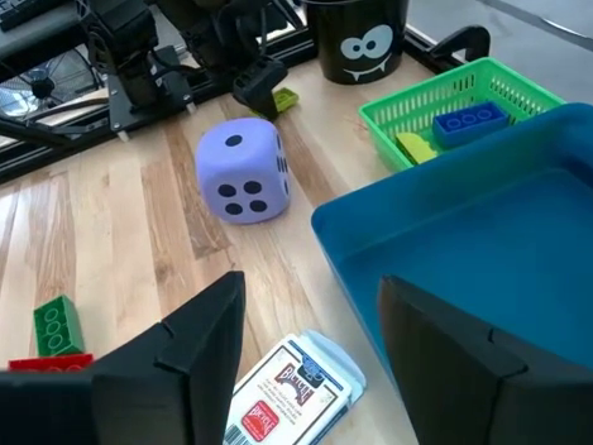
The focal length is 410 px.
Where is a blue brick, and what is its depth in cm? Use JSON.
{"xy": [473, 121], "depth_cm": 41.4}
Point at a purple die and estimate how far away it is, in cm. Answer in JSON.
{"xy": [240, 161], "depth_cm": 37.3}
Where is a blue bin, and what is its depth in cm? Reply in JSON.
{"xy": [524, 225], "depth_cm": 35.0}
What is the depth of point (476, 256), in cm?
34.2
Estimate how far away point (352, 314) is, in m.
0.337
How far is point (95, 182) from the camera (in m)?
0.549
